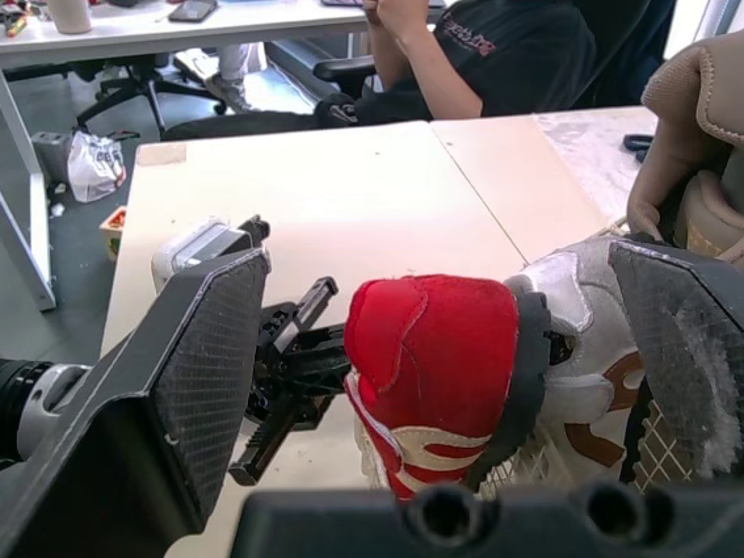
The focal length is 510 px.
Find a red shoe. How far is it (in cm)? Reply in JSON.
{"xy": [449, 353], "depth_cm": 15.8}
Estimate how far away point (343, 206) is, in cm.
56.8
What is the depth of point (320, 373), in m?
0.275
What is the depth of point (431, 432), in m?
0.162
